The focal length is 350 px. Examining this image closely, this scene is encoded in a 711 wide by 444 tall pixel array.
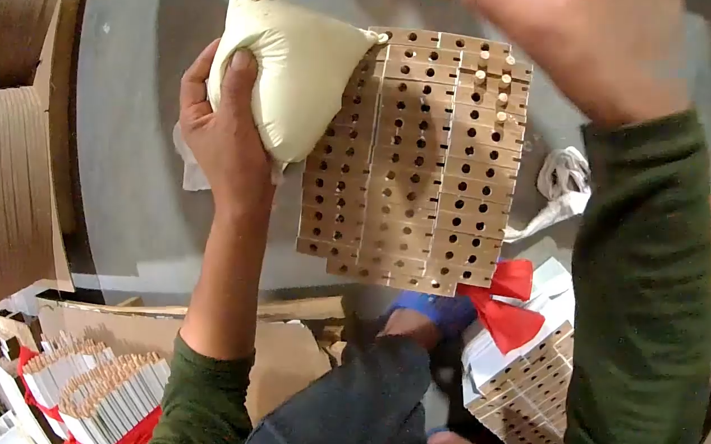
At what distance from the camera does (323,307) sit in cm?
46.8

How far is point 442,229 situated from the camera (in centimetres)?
28.3

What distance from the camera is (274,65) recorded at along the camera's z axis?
20.6 centimetres

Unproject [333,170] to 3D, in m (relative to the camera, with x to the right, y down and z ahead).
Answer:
(-0.019, -0.045, 0.299)

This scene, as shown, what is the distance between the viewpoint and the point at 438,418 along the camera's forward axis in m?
0.524

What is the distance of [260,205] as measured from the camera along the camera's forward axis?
261 mm

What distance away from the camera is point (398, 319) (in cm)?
47.0

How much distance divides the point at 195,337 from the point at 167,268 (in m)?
0.446

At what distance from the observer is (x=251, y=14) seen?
204 millimetres

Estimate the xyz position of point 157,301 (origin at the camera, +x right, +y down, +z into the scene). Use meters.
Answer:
(-0.436, 0.164, 0.649)

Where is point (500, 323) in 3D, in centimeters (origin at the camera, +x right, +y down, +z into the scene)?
(14.5, 10.2, 31.5)

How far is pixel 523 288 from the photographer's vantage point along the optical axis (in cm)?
31.9

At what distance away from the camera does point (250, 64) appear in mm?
211
